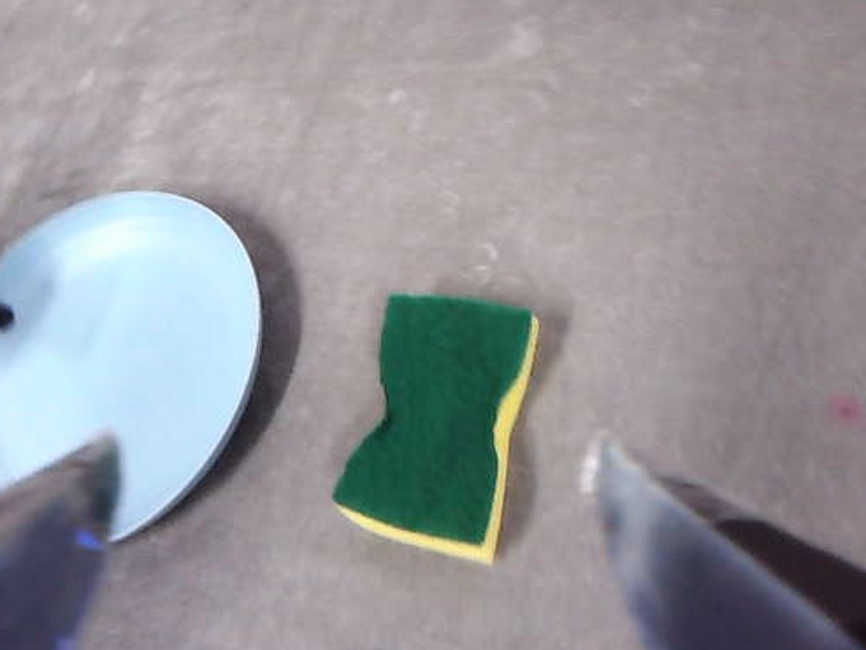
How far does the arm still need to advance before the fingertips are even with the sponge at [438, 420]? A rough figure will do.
Roughly 0.17m.
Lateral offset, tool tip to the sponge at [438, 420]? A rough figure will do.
Around 0.03m to the right.
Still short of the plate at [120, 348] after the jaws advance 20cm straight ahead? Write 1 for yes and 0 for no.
1
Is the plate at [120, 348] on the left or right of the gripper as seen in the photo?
Left, judging by the image.
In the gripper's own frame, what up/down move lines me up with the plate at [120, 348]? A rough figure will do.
Shift 0.11m down.
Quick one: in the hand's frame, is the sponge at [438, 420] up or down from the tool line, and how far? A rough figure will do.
Shift 0.09m down.
